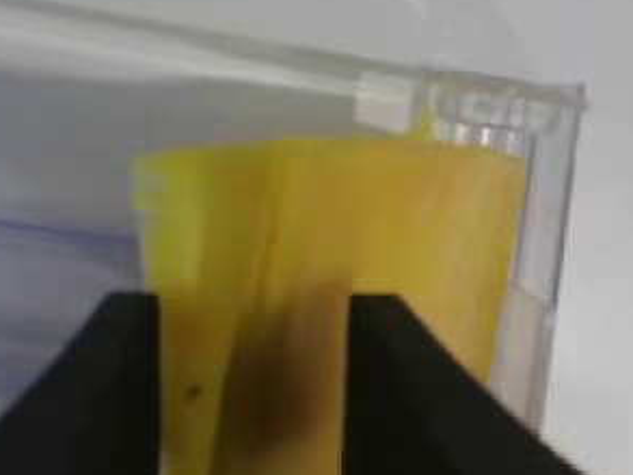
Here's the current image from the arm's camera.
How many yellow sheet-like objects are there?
Just one
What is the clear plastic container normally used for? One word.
Storage
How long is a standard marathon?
About 42.2 kilometres
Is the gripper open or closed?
The gripper is open, with its fingers apart.
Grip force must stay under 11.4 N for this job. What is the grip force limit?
11.4 N
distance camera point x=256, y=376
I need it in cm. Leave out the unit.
12.7
